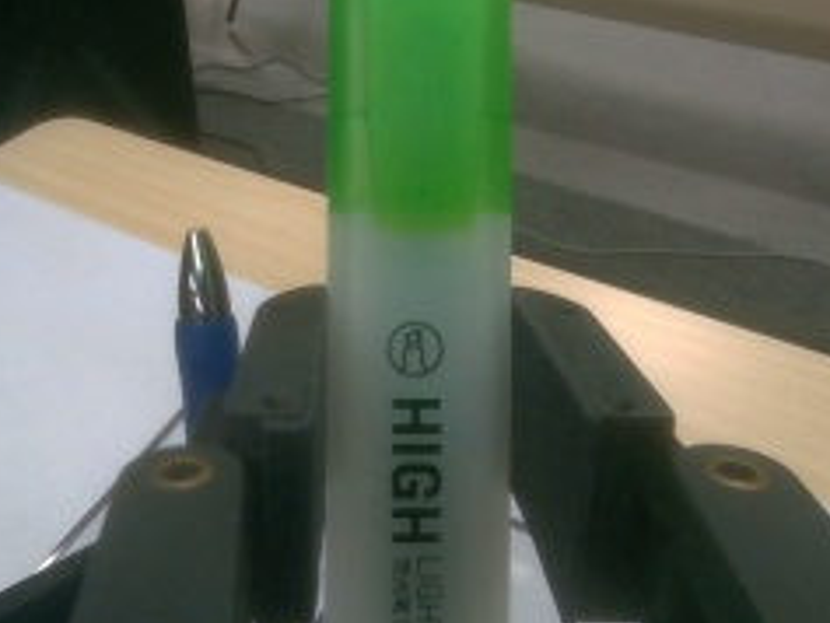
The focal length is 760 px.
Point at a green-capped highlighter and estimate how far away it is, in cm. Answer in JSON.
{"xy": [415, 313], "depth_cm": 8.0}
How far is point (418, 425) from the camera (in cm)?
8.0
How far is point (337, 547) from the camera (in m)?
0.084
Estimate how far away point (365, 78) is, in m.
0.082
